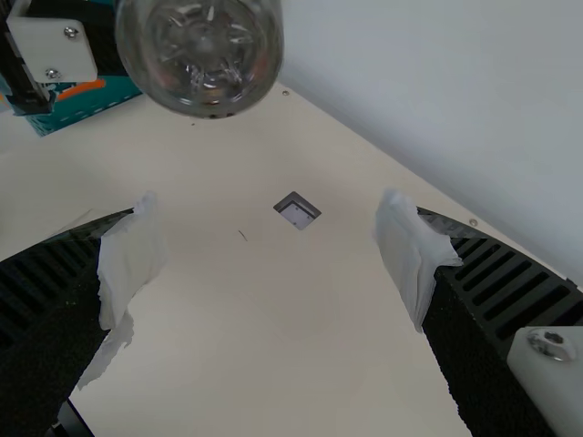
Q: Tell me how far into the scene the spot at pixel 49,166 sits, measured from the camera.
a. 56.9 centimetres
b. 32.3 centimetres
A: a
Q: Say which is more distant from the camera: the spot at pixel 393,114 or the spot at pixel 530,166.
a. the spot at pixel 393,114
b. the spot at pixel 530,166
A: a
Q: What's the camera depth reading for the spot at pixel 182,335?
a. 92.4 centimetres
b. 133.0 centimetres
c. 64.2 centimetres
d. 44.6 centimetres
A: d
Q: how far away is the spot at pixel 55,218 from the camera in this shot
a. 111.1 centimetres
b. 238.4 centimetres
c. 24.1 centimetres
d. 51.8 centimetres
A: d
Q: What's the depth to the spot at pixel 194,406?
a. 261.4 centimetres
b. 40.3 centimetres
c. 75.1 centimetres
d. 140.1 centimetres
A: b
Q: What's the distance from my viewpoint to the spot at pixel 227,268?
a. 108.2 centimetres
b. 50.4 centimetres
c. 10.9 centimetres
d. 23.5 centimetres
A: b
